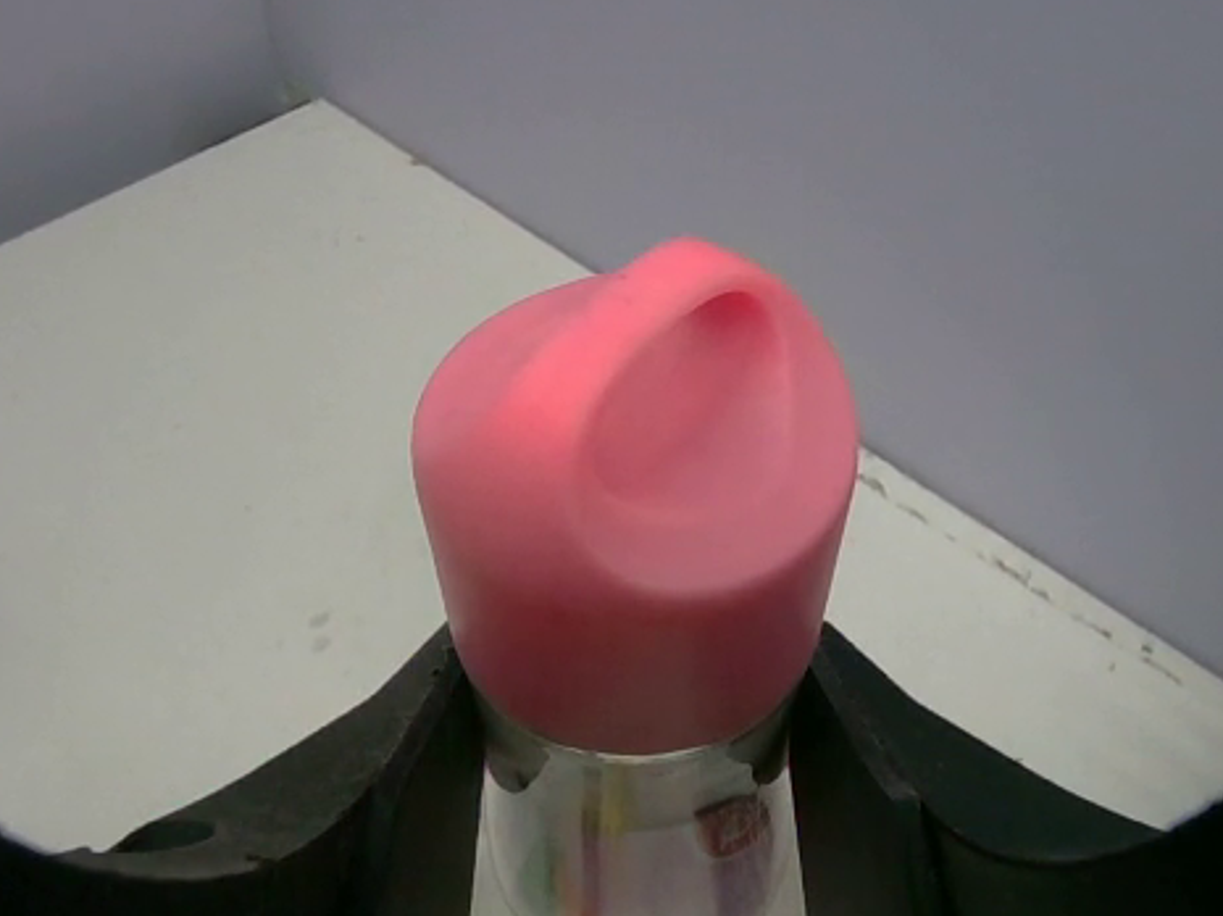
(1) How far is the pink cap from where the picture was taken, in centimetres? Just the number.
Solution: 9.4
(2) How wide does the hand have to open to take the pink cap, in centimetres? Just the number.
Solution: 4.2
